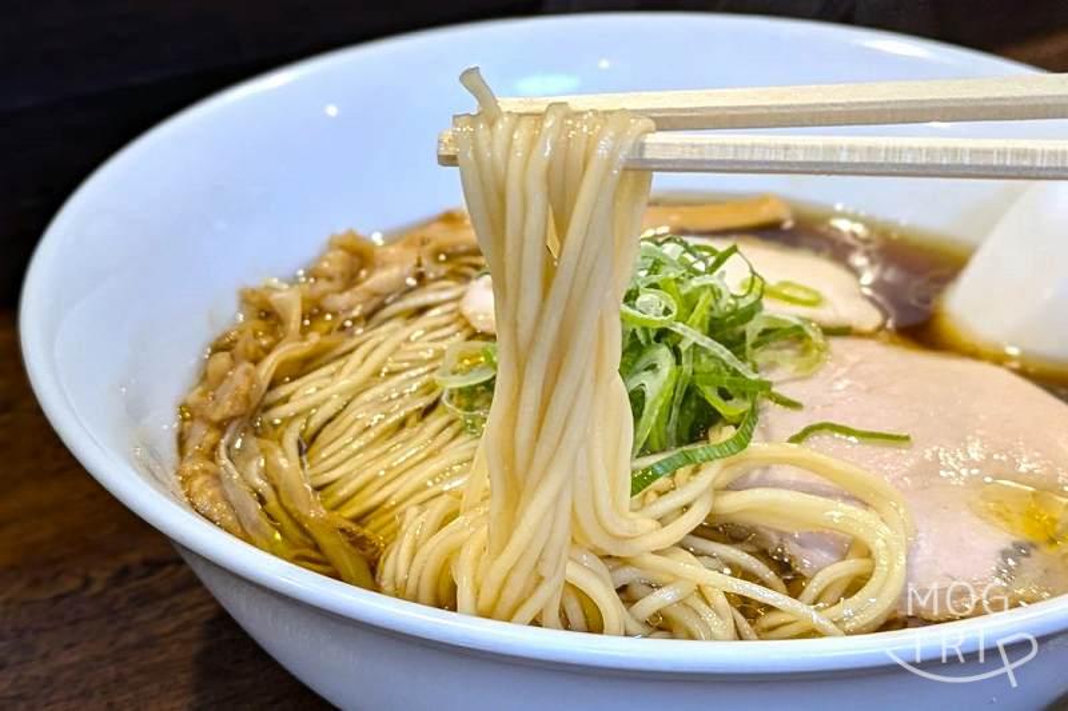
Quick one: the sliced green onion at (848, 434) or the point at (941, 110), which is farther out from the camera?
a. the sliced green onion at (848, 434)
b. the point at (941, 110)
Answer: a. the sliced green onion at (848, 434)
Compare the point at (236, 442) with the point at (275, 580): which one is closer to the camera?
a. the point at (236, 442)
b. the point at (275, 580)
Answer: b. the point at (275, 580)
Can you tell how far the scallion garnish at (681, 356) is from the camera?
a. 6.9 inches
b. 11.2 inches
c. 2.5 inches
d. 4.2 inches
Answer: b. 11.2 inches
